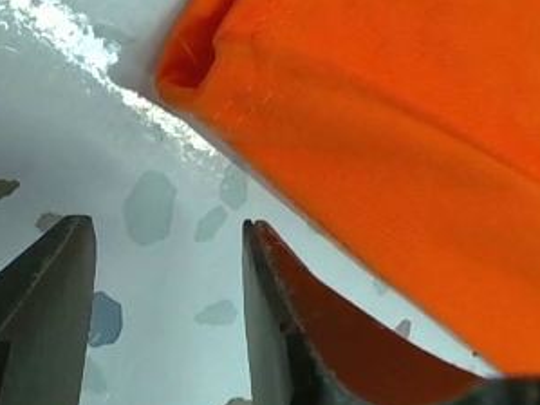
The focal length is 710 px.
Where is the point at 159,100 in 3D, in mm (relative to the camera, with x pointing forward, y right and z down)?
(173, -28, -26)

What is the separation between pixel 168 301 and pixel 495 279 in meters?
0.14

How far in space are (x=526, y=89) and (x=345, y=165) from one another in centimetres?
8.3

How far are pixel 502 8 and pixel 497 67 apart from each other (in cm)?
2.0

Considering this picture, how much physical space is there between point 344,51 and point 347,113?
0.059ft

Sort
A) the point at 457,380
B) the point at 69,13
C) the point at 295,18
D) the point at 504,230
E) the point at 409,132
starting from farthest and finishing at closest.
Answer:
the point at 504,230 > the point at 409,132 > the point at 295,18 > the point at 69,13 > the point at 457,380

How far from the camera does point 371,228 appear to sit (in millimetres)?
227

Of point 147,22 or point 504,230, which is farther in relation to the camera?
point 504,230

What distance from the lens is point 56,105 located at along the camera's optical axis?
6.25 inches

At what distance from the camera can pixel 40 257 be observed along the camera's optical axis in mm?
115

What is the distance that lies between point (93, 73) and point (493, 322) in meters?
0.19

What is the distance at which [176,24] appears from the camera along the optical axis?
0.17m

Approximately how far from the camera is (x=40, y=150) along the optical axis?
16.0 cm

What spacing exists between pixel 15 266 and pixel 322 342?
0.173ft

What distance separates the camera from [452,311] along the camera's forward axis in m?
0.26

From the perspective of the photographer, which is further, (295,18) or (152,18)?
(295,18)

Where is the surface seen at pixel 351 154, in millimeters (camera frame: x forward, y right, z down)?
(211, 24, -15)

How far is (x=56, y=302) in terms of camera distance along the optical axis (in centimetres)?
10.7

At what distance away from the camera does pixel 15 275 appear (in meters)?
0.11

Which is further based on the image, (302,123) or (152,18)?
(302,123)

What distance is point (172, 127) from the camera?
17.8 centimetres

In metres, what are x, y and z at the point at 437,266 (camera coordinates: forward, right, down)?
(0.251, 0.057, 0.021)

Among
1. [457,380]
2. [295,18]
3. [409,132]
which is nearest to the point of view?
[457,380]
